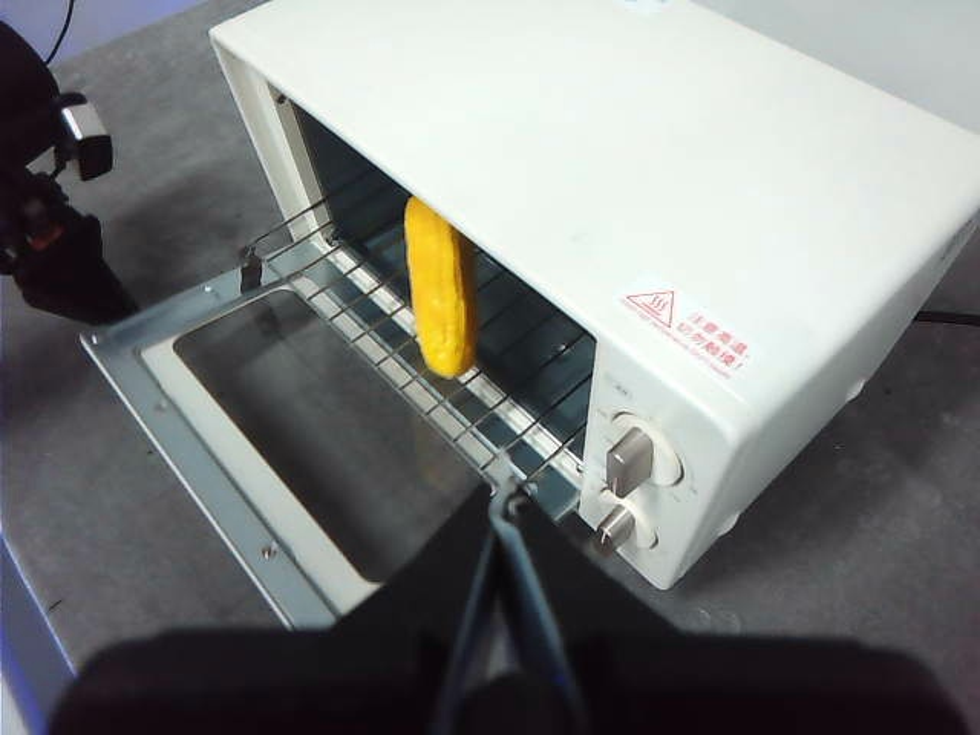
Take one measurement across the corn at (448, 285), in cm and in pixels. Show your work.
Physical size ≈ 3.6 cm
Edge pixels: (410, 290), (471, 283)
Size in the image = √((471 - 410)² + (290 - 283)²) = 61 px
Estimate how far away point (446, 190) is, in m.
0.303
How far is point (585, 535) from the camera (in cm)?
42.3
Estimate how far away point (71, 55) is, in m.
0.733
